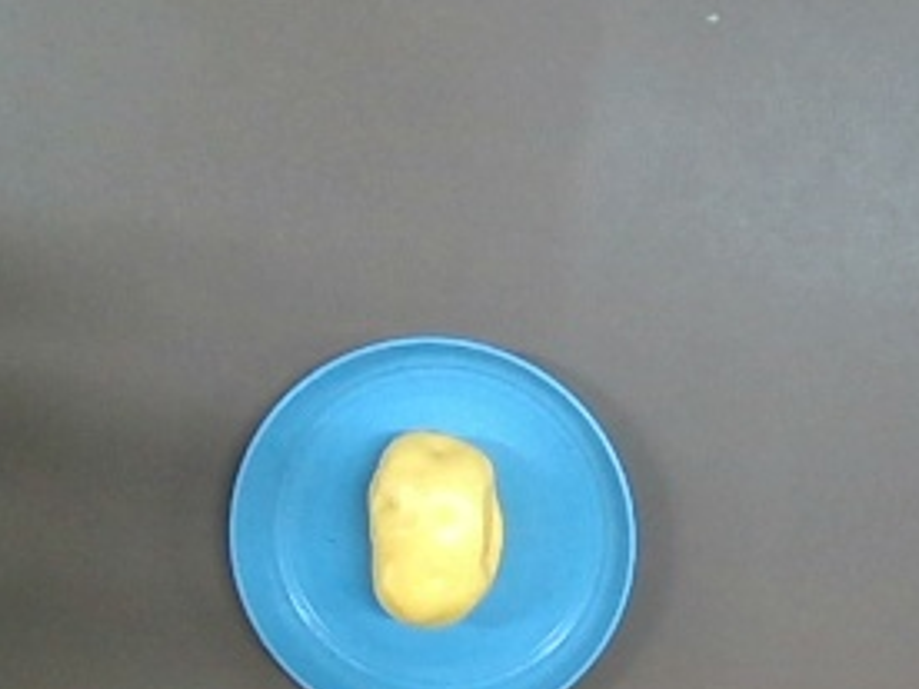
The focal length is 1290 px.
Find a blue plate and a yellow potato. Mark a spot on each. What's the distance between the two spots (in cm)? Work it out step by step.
Blue plate: pixel (467, 677), depth ≈ 65.9 cm
Yellow potato: pixel (437, 527), depth ≈ 59.9 cm
Offset in the image plane ≈ 7.7 cm
Depth offset = 65.9 - 59.9 = 6.0 cm
Distance = √(offset in the image plane² + depth offset²) = √(7.7² + 6.0²) = 9.8 cm
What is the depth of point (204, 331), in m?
0.640
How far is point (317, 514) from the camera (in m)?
0.646
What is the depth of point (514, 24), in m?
0.614
